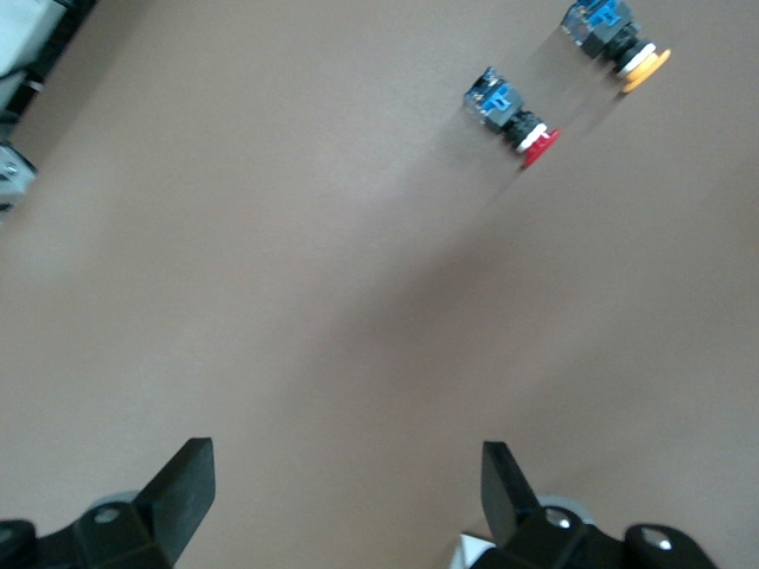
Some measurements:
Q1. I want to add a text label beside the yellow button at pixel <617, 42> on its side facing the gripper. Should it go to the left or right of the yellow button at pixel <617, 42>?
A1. Left.

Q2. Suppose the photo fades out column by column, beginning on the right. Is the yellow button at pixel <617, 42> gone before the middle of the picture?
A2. Yes.

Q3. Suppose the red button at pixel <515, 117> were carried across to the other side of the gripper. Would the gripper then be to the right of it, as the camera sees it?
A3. Yes.

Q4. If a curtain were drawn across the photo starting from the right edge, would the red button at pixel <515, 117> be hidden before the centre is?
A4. Yes.

